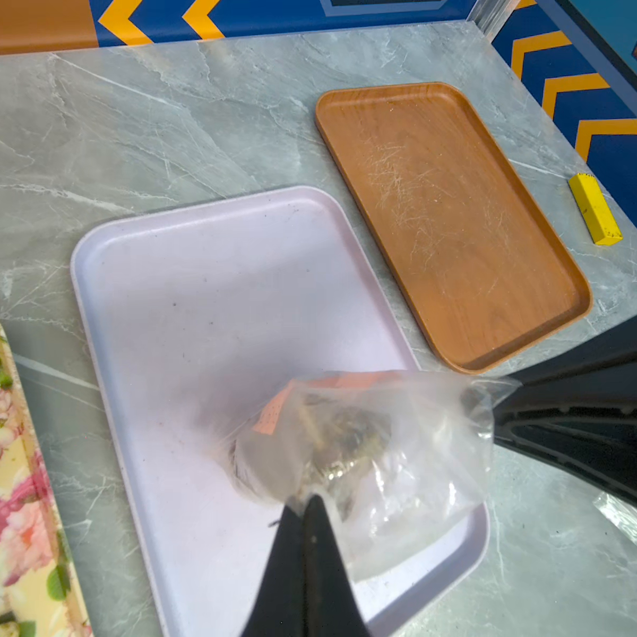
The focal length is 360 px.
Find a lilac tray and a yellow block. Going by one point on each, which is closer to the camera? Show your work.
Lilac tray: pixel (230, 297), depth ~ 27.7 cm
Yellow block: pixel (599, 217), depth ~ 43.0 cm
Comparison: 27.7 < 43.0
Answer: lilac tray
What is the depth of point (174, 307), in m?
0.262
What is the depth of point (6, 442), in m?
0.206
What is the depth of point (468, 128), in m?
0.440
